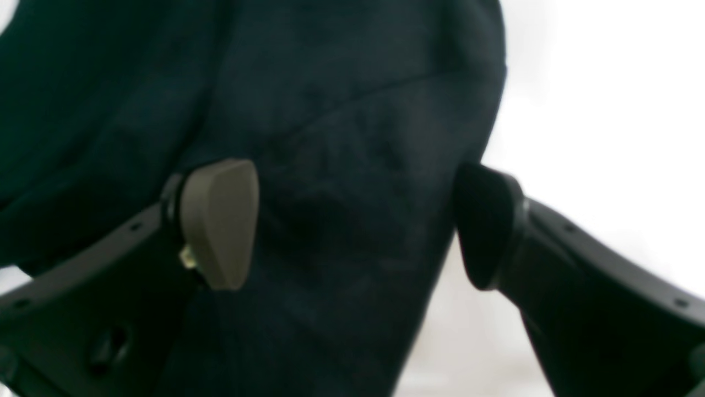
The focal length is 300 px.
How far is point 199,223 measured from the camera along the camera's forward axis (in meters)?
0.071
